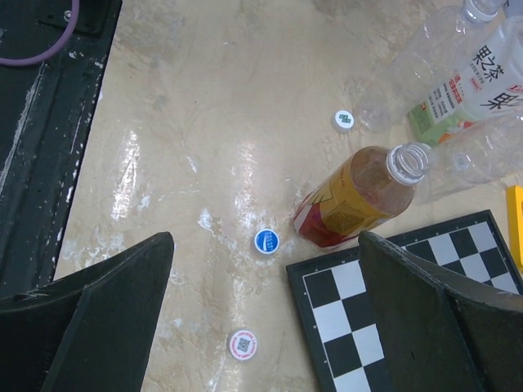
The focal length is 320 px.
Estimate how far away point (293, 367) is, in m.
0.339
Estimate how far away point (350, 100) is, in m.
0.475
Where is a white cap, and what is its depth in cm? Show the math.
Pixel: (341, 122)
Edge pixels: (335, 113), (350, 128)
Size in the image = sqrt((350 - 335)^2 + (128 - 113)^2) = 21 px
True size ≈ 2.9 cm
Depth = focal length * true size / size in the image = 320 * 2.9 / 21 = 44.2 cm
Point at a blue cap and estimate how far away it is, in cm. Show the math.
Pixel: (265, 240)
Edge pixels: (258, 232), (276, 250)
Size in the image = sqrt((276 - 258)^2 + (250 - 232)^2) = 25 px
True size ≈ 2.8 cm
Depth = focal length * true size / size in the image = 320 * 2.8 / 25 = 35.8 cm
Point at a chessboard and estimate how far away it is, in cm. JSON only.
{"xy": [467, 245], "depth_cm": 42.1}
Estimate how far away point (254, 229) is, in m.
0.377
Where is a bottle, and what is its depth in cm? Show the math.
Pixel: (371, 188)
Edge pixels: (341, 164), (388, 219)
Size in the image = sqrt((388 - 341)^2 + (219 - 164)^2) = 72 px
True size ≈ 6.0 cm
Depth = focal length * true size / size in the image = 320 * 6.0 / 72 = 26.7 cm
